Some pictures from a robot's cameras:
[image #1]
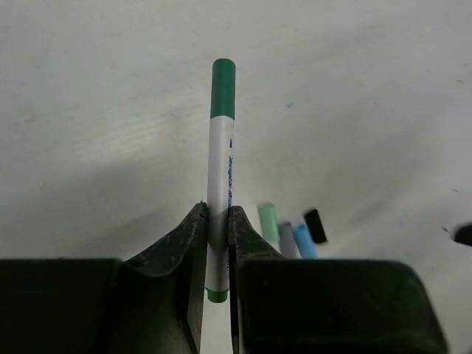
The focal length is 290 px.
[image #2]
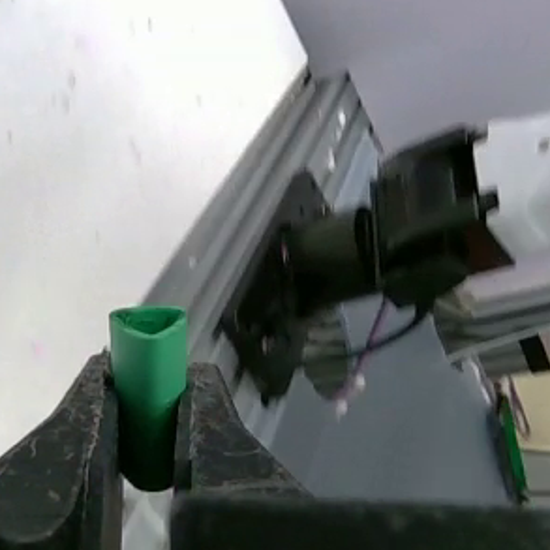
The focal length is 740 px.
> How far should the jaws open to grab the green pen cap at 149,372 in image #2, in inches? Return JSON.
{"result_in": 0.4}
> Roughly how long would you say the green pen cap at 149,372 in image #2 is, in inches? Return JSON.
{"result_in": 1.2}
